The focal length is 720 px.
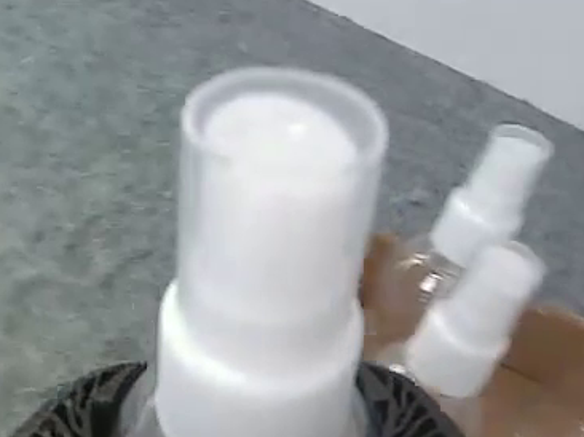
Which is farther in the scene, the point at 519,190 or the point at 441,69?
the point at 441,69

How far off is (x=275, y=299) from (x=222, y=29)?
37.0 cm

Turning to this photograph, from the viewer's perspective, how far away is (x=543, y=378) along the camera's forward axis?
31.9 cm

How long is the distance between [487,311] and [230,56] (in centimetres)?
26.2

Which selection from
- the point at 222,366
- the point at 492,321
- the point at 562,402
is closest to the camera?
the point at 222,366

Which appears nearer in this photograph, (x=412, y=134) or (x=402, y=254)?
(x=402, y=254)

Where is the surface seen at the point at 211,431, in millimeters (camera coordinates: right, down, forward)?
(-10, 27, 93)

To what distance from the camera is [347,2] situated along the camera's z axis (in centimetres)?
46.1

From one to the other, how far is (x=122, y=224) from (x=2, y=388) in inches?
3.66

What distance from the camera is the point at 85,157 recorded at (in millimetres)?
367

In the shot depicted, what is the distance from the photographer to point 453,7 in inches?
17.09

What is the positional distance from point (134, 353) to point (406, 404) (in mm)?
222

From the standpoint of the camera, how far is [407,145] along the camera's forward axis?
393mm

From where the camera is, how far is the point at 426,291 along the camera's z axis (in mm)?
261

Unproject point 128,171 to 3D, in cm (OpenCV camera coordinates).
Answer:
(-8.3, -2.4, 36.4)

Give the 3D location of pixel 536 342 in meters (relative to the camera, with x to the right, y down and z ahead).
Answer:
(0.104, 0.053, 0.313)

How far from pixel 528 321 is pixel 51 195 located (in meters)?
0.229

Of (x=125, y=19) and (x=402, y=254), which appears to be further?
(x=125, y=19)

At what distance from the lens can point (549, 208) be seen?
38.2 centimetres

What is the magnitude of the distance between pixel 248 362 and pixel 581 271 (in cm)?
31.0

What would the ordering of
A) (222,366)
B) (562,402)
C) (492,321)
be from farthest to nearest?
(562,402), (492,321), (222,366)

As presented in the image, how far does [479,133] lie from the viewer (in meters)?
0.404

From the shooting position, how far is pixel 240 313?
0.084 m
